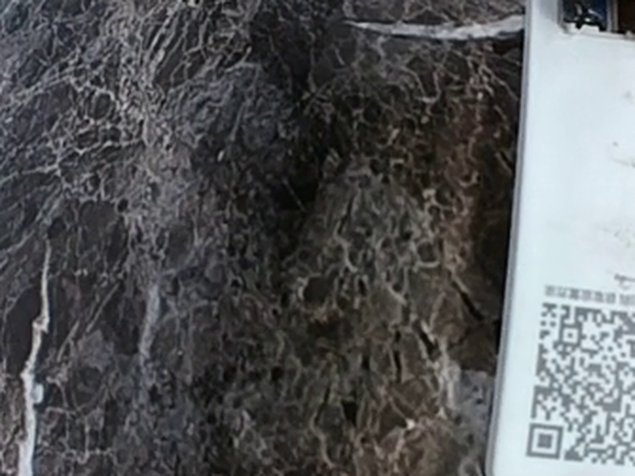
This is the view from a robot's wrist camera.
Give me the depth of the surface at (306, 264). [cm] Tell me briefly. 13.9 centimeters, roughly.
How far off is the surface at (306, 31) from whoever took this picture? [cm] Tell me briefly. Depth: 16.2 centimeters.
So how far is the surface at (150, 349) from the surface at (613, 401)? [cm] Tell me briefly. Best guess: 9.7 centimeters.
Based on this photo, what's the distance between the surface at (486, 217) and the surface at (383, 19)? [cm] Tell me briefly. I get 5.9 centimeters.
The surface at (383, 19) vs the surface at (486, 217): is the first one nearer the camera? no
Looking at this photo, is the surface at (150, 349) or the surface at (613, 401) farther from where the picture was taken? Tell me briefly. The more distant is the surface at (150, 349).
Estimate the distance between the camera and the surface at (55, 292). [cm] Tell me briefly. Approximately 15.4 centimeters.
